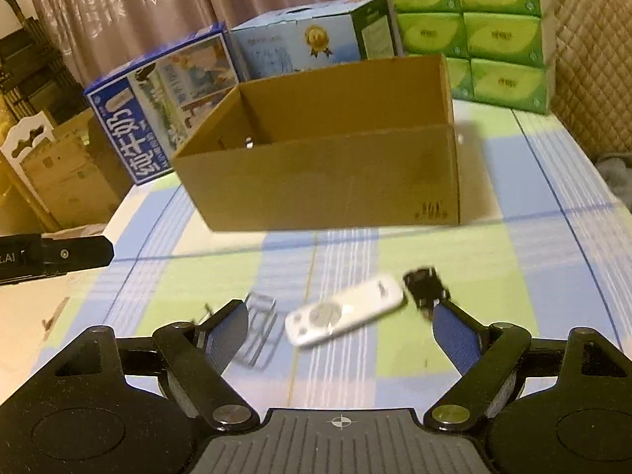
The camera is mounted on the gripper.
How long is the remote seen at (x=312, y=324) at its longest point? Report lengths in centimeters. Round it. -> Roughly 12cm at its longest.
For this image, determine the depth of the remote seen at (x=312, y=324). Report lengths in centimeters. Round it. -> It's about 34cm away.
